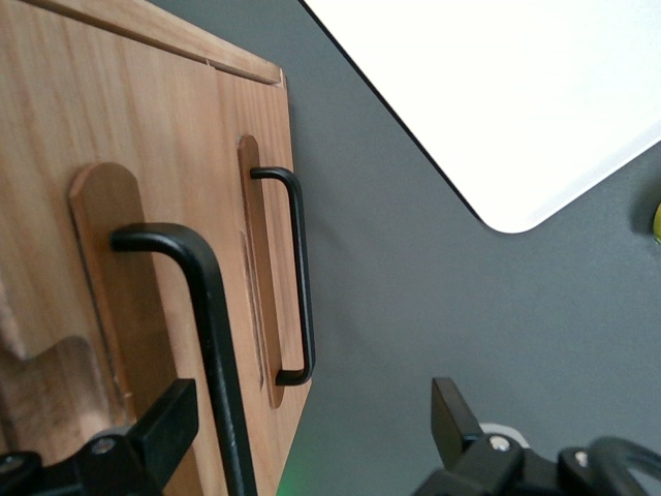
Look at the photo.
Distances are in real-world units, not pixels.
**Question:** How far off is the spot at pixel [138, 130] from the spot at pixel [224, 75]? A rough figure will do.
**Answer:** Estimated: 10 centimetres.

**Question:** Between the spot at pixel [213, 60] and the spot at pixel [545, 186], what's closest to the camera?
**Answer:** The spot at pixel [213, 60] is the nearer one.

**Question:** How far back from the lens is the spot at pixel [150, 68]? A rough figure will do.
**Answer:** 17 centimetres or so.

**Question:** If you stretched a string from the spot at pixel [213, 60] straight to the spot at pixel [126, 277], how long would it be? A rough figure will do.
**Answer:** About 15 centimetres apart.

